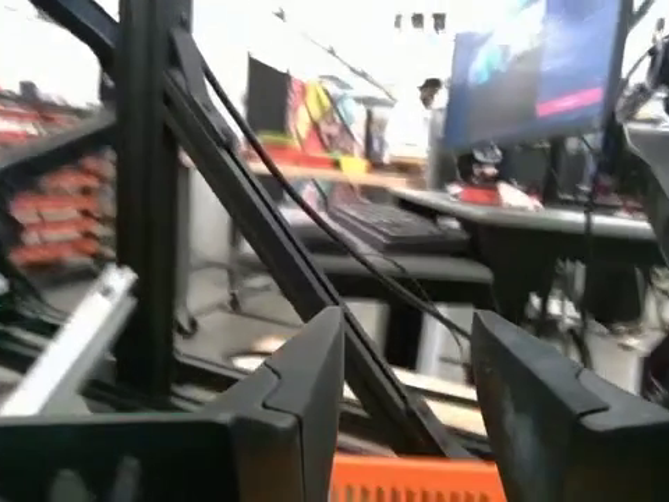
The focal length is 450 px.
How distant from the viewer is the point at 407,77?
3500 mm

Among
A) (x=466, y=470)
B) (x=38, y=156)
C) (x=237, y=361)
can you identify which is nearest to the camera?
(x=466, y=470)

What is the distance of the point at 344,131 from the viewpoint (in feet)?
11.629

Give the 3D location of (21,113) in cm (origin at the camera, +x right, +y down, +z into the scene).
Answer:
(-175.2, -77.1, 265.8)

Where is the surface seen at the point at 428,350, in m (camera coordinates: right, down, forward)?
(0.283, 0.298, 1.338)

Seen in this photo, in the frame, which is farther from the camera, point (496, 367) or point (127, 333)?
point (127, 333)

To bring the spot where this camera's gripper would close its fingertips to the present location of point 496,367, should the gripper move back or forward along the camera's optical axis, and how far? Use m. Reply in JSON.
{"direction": "back", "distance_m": 0.025}

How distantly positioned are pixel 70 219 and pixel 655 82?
10.922ft

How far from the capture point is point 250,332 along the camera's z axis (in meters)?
2.498

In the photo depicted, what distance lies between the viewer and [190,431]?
3.7 cm

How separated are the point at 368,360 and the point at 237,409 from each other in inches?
7.84

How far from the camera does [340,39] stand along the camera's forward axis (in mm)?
3454

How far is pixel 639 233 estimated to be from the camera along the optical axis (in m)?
0.567

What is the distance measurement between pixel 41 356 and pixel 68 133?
24.2 cm

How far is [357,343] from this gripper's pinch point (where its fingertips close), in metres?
0.151

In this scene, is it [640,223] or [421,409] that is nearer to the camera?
[421,409]

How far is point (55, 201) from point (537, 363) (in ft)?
11.241

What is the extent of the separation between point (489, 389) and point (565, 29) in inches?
28.13

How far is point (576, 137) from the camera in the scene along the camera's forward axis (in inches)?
23.44

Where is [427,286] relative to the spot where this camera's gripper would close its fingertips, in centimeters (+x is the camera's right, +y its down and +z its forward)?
(10.8, 2.9, 49.7)

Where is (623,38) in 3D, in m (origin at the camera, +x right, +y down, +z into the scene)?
(0.346, -0.254, 0.514)

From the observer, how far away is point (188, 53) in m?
0.279

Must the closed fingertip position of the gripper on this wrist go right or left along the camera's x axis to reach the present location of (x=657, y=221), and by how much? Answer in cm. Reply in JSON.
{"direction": "right", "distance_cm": 22.4}

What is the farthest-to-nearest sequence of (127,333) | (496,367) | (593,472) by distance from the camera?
(127,333)
(496,367)
(593,472)

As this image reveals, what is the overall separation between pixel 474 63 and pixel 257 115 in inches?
70.10

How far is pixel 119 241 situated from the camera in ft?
1.017

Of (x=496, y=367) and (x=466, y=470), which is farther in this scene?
(x=466, y=470)
